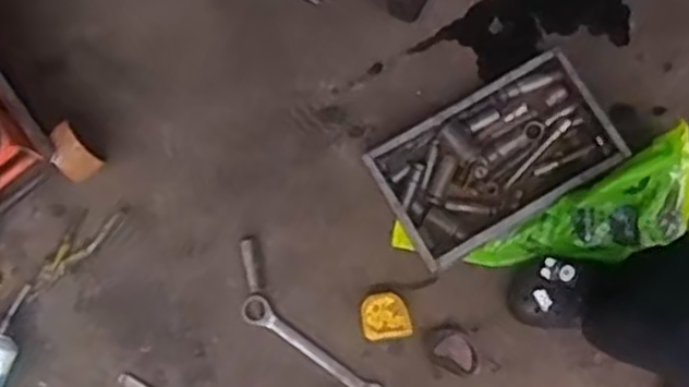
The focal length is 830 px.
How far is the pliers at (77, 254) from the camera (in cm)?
126.8
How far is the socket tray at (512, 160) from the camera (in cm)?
124.8
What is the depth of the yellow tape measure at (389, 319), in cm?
122.7
